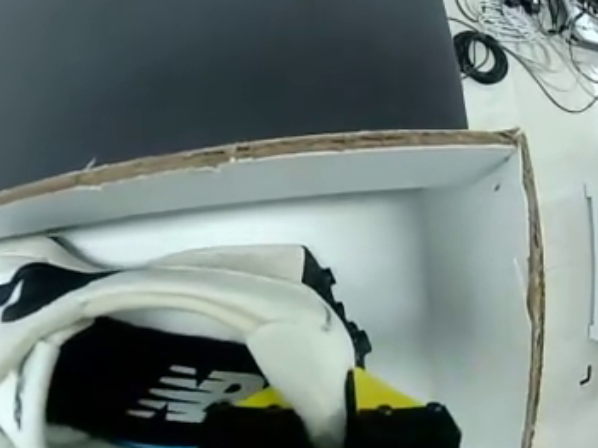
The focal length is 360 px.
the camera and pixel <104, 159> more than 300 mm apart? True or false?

False.

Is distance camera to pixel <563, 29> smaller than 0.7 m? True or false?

False.

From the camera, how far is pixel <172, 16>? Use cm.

19.9 cm.

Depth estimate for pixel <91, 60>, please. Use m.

0.200 m.

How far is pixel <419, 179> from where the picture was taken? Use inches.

5.0 in.

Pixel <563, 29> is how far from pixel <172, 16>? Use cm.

140.1 cm.

